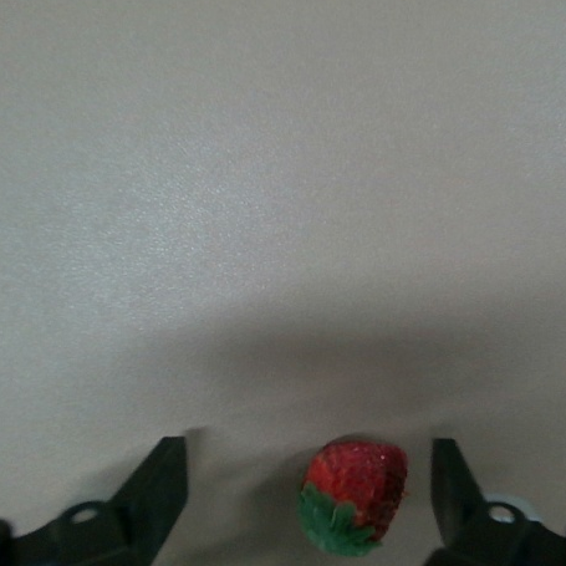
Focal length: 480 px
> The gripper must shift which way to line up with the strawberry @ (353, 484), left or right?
For the strawberry @ (353, 484), it's right.
